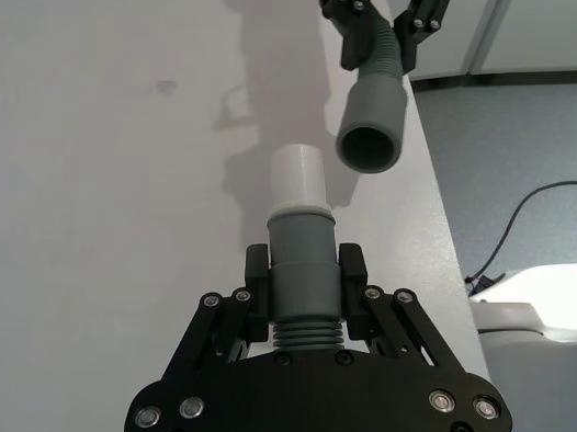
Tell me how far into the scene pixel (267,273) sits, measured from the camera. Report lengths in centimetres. 15.5
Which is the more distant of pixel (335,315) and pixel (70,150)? pixel (70,150)
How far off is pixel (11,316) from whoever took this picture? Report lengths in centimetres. 28.1
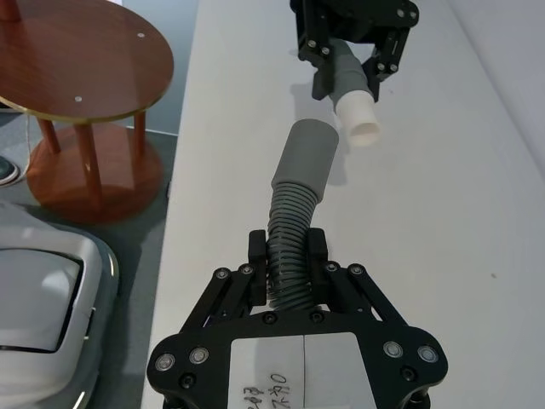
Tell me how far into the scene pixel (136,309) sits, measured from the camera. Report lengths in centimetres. 68.5
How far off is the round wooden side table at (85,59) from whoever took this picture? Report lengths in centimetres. 51.5
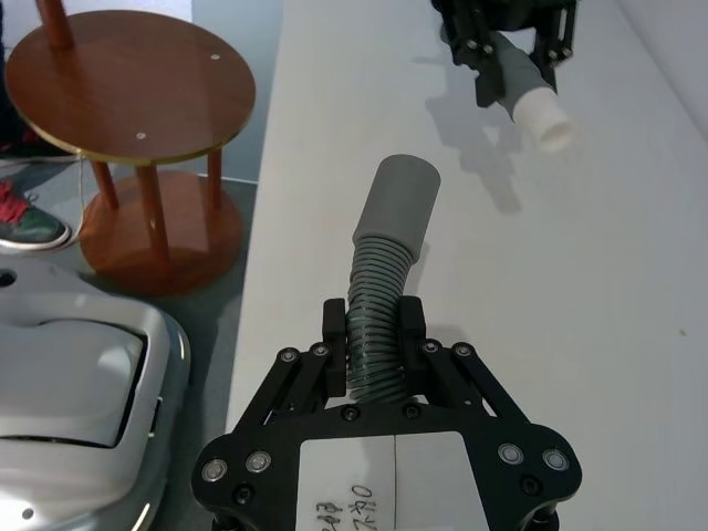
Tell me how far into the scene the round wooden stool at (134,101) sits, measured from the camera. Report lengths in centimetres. 53.6
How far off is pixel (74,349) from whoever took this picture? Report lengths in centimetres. 48.7
